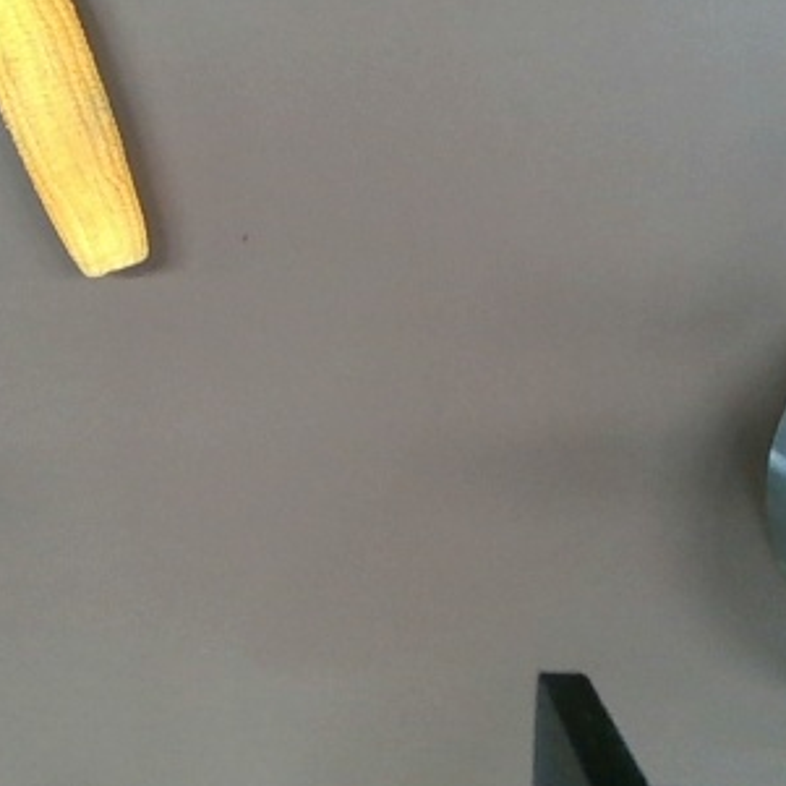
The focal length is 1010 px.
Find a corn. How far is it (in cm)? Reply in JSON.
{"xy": [27, 35], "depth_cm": 47.1}
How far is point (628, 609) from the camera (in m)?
0.591
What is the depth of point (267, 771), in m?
0.618
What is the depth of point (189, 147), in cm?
52.7
